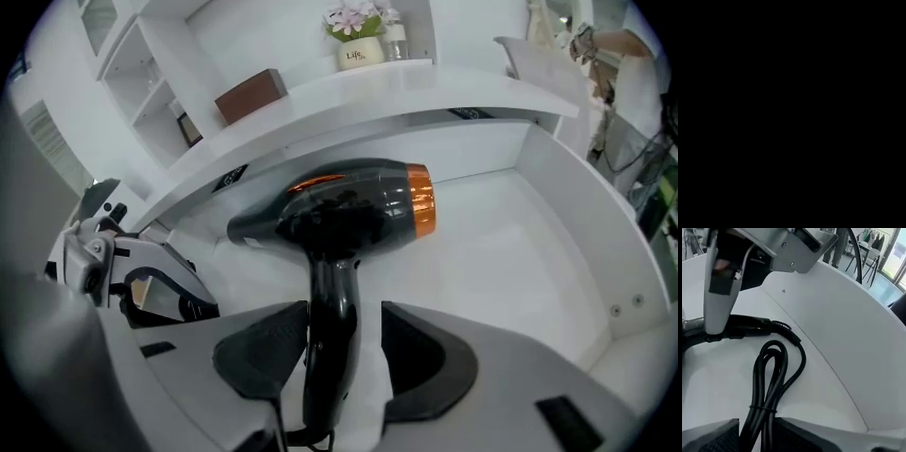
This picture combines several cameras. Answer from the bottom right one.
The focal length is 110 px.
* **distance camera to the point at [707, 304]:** 89 mm
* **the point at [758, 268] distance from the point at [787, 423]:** 157 mm
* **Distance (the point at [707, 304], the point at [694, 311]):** 174 mm
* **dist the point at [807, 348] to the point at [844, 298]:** 91 mm
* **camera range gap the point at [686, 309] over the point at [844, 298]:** 57 mm
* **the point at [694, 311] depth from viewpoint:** 194 mm
